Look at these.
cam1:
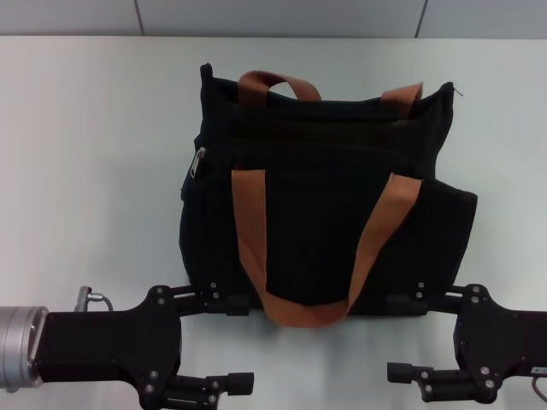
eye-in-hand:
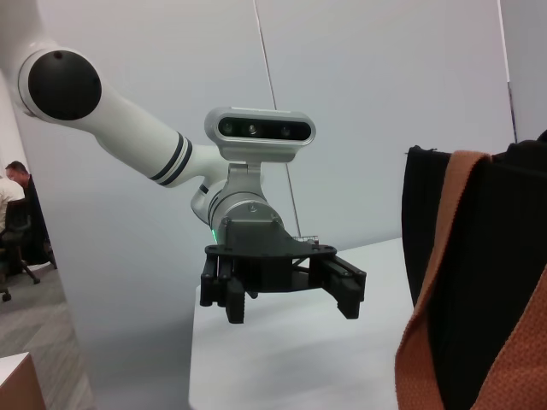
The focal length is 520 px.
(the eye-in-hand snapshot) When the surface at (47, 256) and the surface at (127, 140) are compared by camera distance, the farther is the surface at (47, 256).
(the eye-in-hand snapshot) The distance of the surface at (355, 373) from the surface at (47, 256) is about 4374mm.
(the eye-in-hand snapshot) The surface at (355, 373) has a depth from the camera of 471mm.
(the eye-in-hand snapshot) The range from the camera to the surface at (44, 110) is 460mm.
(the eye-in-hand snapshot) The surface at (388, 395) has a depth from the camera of 425mm.
